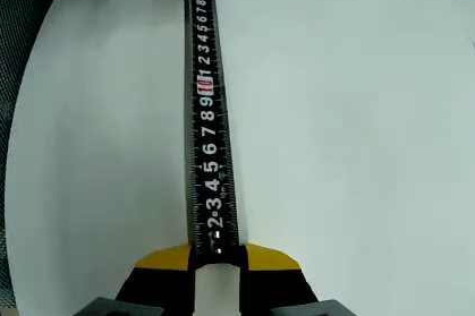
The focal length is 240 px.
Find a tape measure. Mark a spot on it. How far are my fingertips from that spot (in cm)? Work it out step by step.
Where the fingertips would meet: at (224, 235), depth ≈ 12.5 cm
Tape measure: at (211, 203), depth ≈ 11.3 cm
Ahead = object depth - fingertip depth = 11.3 - 12.5 = -1.2 cm
Right of the fingertips ≈ -0.7 cm
Down from the fingertips ≈ -2.4 cm
Total distance = √(ahead² + right² + down²) = √((-1.2)² + (-0.7)² + (-2.4)²) = 2.8 cm
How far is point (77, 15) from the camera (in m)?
0.19
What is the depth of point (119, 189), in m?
0.14
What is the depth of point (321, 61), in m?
0.17
